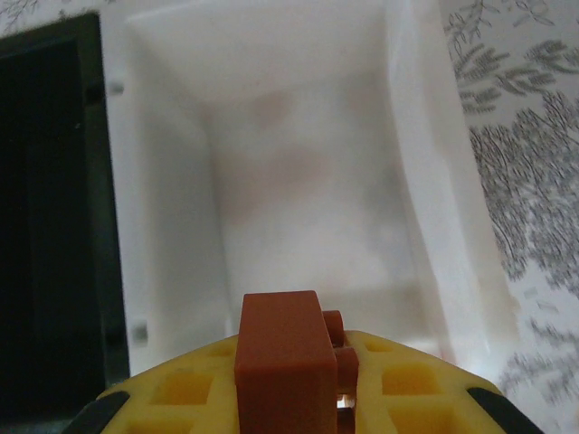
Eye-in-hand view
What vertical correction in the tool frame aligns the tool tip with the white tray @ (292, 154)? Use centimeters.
The gripper's vertical error to the white tray @ (292, 154), expressed in its own frame, is 2.1 cm up.

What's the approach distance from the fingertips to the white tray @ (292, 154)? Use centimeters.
Along the tool axis, the white tray @ (292, 154) sits beyond the tool tip by 12.1 cm.

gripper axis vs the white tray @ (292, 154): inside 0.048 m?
Yes.

